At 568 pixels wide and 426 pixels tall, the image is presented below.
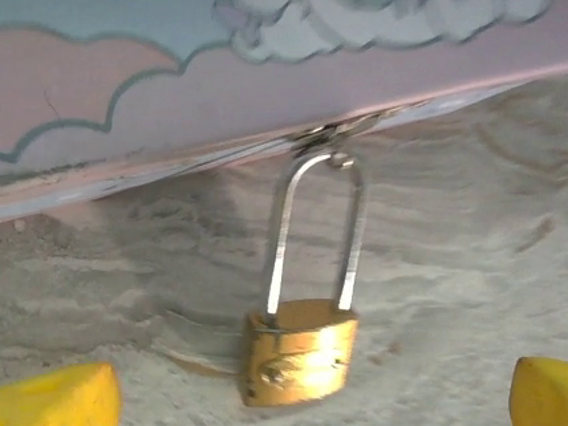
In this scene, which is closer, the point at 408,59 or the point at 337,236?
the point at 408,59

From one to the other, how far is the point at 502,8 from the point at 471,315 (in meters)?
0.117

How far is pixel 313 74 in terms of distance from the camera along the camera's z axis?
3.19 inches

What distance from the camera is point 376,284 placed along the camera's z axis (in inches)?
6.66

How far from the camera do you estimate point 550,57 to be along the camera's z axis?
10.4 centimetres

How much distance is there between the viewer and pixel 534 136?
20.4cm

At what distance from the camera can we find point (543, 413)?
0.080 metres

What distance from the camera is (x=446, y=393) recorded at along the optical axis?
6.96 inches

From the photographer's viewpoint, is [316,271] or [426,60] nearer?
[426,60]

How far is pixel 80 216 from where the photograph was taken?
13.6cm

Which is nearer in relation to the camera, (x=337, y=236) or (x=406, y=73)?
(x=406, y=73)

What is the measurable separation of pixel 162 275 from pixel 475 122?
12.6cm

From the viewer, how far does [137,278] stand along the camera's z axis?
140mm

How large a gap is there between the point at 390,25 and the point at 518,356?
0.493 feet

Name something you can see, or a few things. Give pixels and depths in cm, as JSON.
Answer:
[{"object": "pale blue cartoon tin", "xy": [73, 88], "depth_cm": 6.7}, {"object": "small brass padlock", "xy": [299, 360], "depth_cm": 13.7}]

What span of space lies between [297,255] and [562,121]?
0.134 metres

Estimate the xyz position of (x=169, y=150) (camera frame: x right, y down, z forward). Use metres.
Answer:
(-0.016, -0.009, 0.072)

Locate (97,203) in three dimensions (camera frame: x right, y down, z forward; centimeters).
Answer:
(-4.9, -0.2, 13.8)
